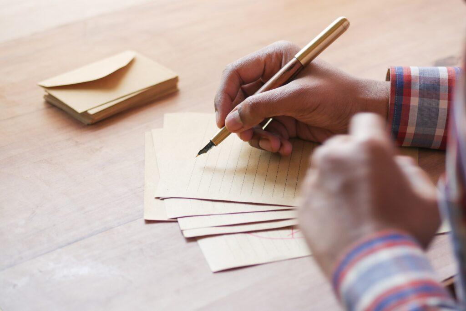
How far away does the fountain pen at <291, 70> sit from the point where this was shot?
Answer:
about 0.571 metres
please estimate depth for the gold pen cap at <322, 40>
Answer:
about 0.574 metres
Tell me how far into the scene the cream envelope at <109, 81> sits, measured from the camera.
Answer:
about 0.642 metres
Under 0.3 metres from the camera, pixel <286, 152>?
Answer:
no
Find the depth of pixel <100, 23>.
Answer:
about 0.764 metres
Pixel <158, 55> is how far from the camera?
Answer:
about 0.695 metres
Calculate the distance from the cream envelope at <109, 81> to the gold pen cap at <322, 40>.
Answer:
about 0.186 metres
